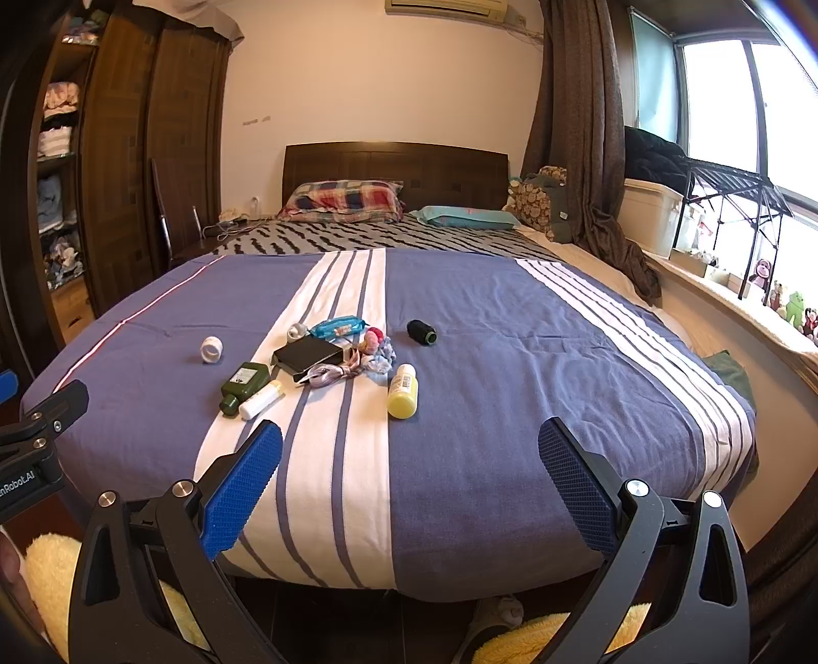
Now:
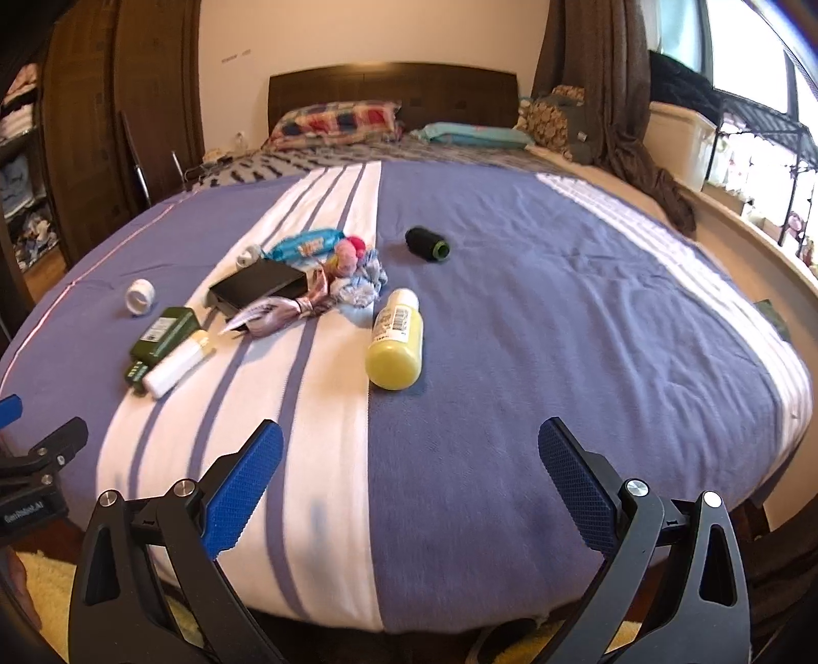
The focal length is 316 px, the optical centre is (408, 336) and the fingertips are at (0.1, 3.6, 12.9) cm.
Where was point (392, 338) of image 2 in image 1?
[402, 391]
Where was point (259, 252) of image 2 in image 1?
[305, 329]
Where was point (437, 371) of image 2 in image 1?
[425, 411]
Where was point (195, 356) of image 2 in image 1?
[273, 396]
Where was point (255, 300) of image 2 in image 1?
[313, 365]
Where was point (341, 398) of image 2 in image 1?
[372, 423]
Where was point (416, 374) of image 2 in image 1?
[414, 410]
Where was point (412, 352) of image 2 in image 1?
[412, 398]
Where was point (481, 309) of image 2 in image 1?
[453, 378]
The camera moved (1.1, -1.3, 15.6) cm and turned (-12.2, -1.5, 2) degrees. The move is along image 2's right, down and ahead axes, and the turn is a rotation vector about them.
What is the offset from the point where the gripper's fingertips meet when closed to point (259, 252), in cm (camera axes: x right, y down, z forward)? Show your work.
In image 1: (305, 329)
Lens distortion: too large to triangulate
Estimated depth ≈ 29.9 cm
Right of the camera ≈ -15.7 cm
Down from the camera ≈ -8.9 cm
From the fingertips = (right, down, depth) - fingertips = (-15.7, -8.9, 29.9) - (0.1, 3.6, 12.9) = (-15.8, -12.5, 17.0) cm
Would closing now pinch that exact spot? no
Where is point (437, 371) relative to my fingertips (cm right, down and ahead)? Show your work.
In image 1: (425, 411)
Lens distortion: too large to triangulate
Estimated depth ≈ 19.2 cm
Right of the camera = (x - centre x) * depth / focal length = (437 - 408) * 19.2 / 316 = 1.8 cm
Down from the camera = (y - centre y) * depth / focal length = (371 - 336) * 19.2 / 316 = 2.1 cm
From the fingertips = (right, down, depth) - fingertips = (1.8, 2.1, 19.2) - (0.1, 3.6, 12.9) = (1.7, -1.5, 6.3) cm
Would closing now pinch that exact spot? no
